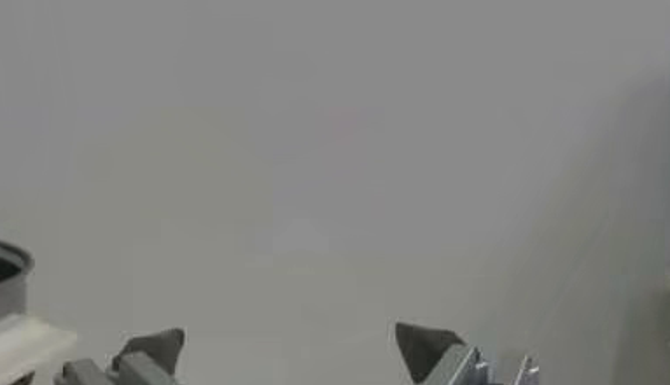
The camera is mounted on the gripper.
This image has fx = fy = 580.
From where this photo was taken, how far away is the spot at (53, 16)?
61.2 cm
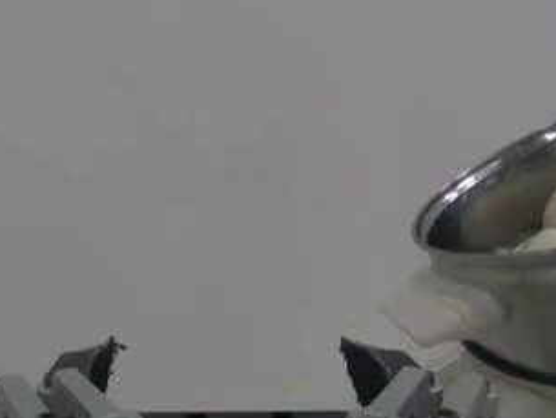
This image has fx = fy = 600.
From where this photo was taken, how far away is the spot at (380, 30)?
65.2 cm
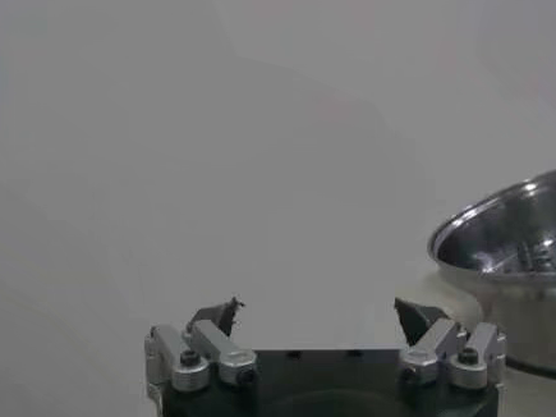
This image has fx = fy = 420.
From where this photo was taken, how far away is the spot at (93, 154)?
61.0 cm
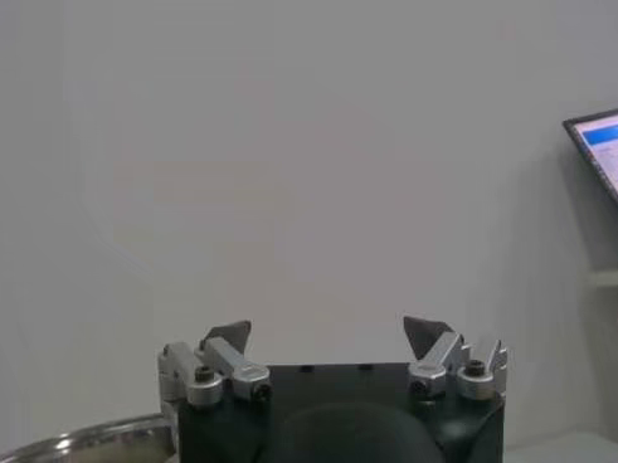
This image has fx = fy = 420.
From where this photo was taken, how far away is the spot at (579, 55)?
77.2 cm
